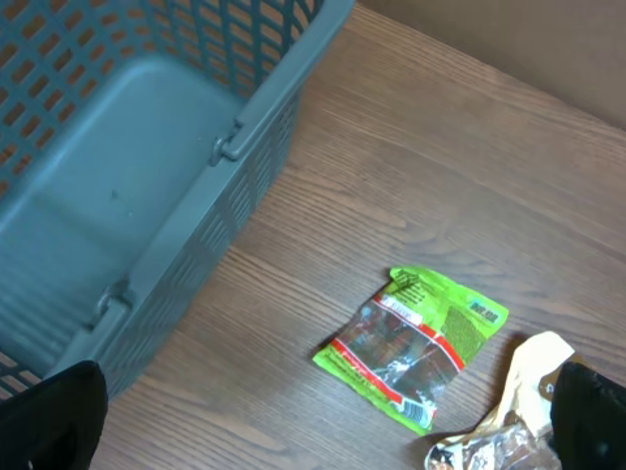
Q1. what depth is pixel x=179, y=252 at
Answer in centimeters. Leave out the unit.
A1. 21.2

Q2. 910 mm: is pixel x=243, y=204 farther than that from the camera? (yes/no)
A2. No

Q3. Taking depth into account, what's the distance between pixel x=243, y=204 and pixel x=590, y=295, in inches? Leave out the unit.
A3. 16.7

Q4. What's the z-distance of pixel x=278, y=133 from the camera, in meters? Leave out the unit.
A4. 0.332

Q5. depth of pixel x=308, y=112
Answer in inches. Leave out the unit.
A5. 21.3

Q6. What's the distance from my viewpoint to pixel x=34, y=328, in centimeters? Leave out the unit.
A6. 45.6

